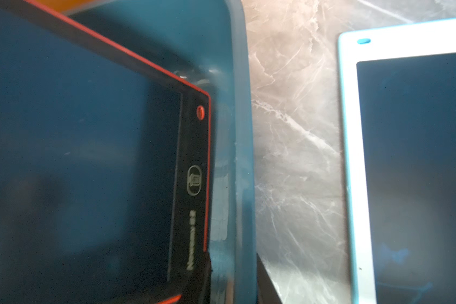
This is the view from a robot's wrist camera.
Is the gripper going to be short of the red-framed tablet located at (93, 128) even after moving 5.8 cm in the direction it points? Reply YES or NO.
NO

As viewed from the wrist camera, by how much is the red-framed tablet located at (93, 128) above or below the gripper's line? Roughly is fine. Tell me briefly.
6 cm up in the wrist view.

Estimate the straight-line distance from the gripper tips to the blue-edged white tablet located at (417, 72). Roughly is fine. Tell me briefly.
18 cm in a straight line.

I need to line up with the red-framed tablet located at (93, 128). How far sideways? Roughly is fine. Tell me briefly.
About 8 cm to the left.

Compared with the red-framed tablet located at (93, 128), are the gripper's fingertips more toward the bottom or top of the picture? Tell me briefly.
The gripper's fingertips are nearer the bottom of the picture than the red-framed tablet located at (93, 128).

